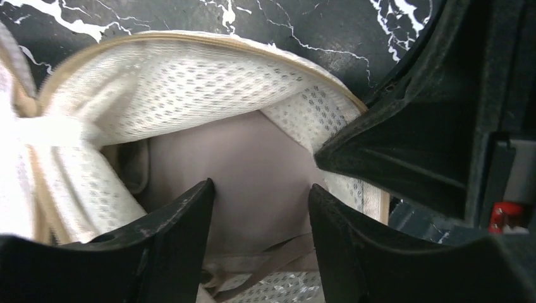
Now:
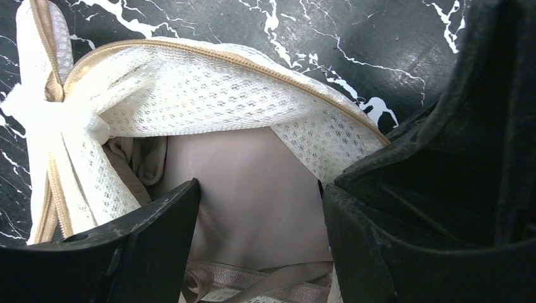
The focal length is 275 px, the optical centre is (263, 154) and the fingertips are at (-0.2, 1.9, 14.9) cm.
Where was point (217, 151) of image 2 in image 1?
[210, 144]
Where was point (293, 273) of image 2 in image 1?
[296, 246]
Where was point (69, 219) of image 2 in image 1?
[66, 230]
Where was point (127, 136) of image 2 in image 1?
[116, 143]
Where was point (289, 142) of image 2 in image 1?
[281, 121]
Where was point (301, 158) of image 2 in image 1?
[294, 135]
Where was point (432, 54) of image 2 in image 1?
[371, 36]
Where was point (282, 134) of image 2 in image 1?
[274, 114]
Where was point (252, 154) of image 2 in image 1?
[246, 140]
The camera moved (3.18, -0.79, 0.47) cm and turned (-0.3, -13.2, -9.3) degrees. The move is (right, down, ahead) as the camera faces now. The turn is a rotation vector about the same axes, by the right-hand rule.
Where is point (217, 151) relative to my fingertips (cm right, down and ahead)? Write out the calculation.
In image 1: (210, 144)
Lens distortion: small
Corrected for the turn = (210, 144) rotated by (0.3, 13.2, 9.3) degrees = (276, 140)
Parallax in x = 276 - 217 = 59 px
Pixels from centre = 276 - 263 = 13 px
Depth = (focal length · move right - pixels from centre · move ahead) / parallax = (275 · 3.18 - 13 · 0.47) / 59 = (874.5 - 6.11) / 59 = 868.39 / 59 = 14.7 cm
Right of the camera = (x - centre x) · depth / focal length = (217 - 263) · 14.7 / 275 = -2.5 cm
Down from the camera = (y - centre y) · depth / focal length = (151 - 154) · 14.7 / 275 = -0.2 cm
From the fingertips = (right, down, depth) - fingertips = (-2.5, -0.2, 14.7) - (-0.2, 1.9, 14.9) = (-2.3, -2.1, -0.2) cm
Between the fingers? maybe
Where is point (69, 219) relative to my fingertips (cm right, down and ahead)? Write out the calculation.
In image 1: (66, 230)
Lens distortion: small
Corrected for the turn = (66, 230) rotated by (0.3, 13.2, 9.3) degrees = (142, 195)
Parallax in x = 142 - 69 = 73 px
Pixels from centre = 142 - 263 = -121 px
Depth = (focal length · move right - pixels from centre · move ahead) / parallax = (275 · 3.18 - (-121) · 0.47) / 73 = (874.5 - (-56.87)) / 73 = 931.37 / 73 = 12.8 cm
Right of the camera ≈ -9.2 cm
Down from the camera ≈ 3.1 cm
From the fingertips = (right, down, depth) - fingertips = (-9.2, 3.1, 12.8) - (-0.2, 1.9, 14.9) = (-9.0, 1.2, -2.1) cm
Between the fingers? no
